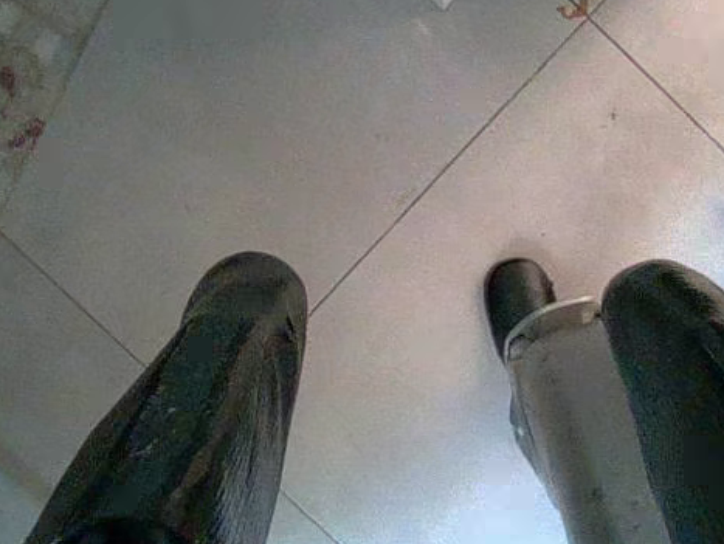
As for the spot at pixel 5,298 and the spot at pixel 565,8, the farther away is the spot at pixel 5,298.
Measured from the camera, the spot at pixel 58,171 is 70.5 cm away.
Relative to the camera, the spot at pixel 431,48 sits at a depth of 59.8 cm.
